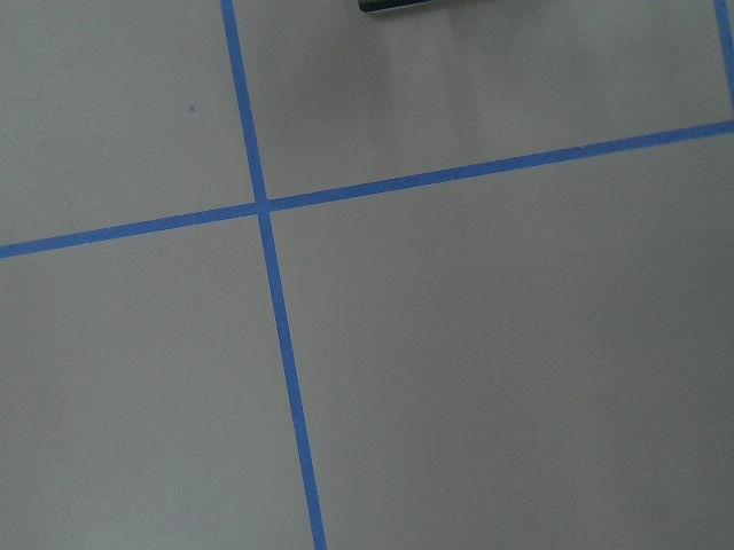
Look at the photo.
What is the distance between the camera and point [263, 479] in centimeters? Leave out the unit. 44.8
Guess how far point [598, 55] is from the lens. Report lengths in centimeters. Leave out the unit. 44.0
Report the depth value at point [83, 338]. Report lengths in centimeters. Leave out the unit. 44.9
So how far away from us is point [345, 279] in this picture in centimeters? Leave out the unit. 44.5
please estimate depth for point [297, 124]
Report lengths in centimeters. Leave out the unit. 44.4
Camera distance of point [390, 60] in centimeters? Leave out the unit. 44.3
Point [499, 100]: less than 20 cm from camera? True or false? False
